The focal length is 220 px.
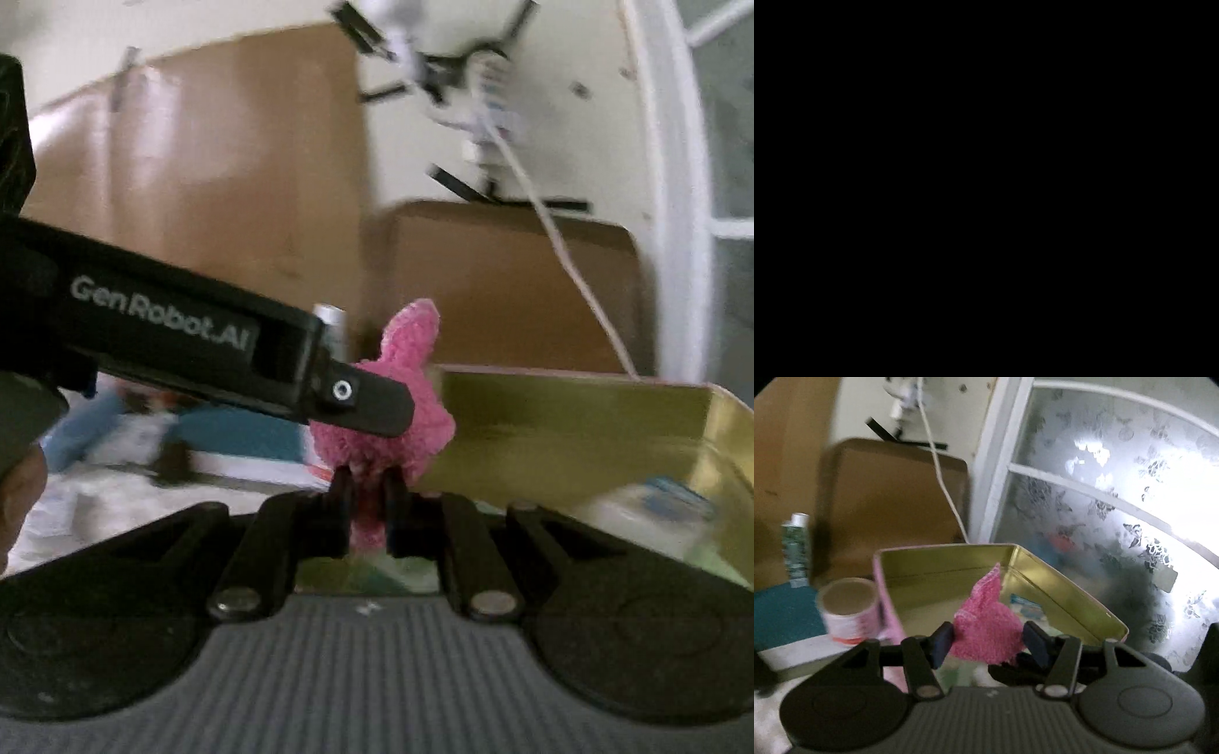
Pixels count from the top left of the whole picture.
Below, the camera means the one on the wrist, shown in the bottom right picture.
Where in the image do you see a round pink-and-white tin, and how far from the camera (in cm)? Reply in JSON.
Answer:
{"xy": [848, 609], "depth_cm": 20.4}

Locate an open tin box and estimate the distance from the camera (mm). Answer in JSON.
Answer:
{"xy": [1044, 577], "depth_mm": 420}

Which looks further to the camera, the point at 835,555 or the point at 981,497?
the point at 981,497

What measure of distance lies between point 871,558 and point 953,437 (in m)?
0.36

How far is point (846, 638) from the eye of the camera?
0.670ft

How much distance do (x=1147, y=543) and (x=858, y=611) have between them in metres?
0.52

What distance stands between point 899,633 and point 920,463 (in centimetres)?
37.8

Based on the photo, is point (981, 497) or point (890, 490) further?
point (981, 497)

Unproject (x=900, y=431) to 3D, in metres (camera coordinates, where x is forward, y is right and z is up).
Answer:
(0.359, -0.200, 0.304)

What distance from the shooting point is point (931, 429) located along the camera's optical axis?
41.4cm

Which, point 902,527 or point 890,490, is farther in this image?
point 902,527

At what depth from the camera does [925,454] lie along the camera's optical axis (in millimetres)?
405

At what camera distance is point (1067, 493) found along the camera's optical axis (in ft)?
1.53

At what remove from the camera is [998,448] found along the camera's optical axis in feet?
1.75

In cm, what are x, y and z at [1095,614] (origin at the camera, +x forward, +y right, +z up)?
(33.2, 17.5, -7.1)

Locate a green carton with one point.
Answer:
[796,548]

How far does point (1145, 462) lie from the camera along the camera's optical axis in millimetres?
325

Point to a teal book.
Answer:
(780,611)

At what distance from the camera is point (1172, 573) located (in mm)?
337

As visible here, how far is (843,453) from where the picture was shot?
0.28 metres

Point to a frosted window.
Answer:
(1117,507)

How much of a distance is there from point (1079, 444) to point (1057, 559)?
296 mm

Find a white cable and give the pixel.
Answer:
(940, 473)
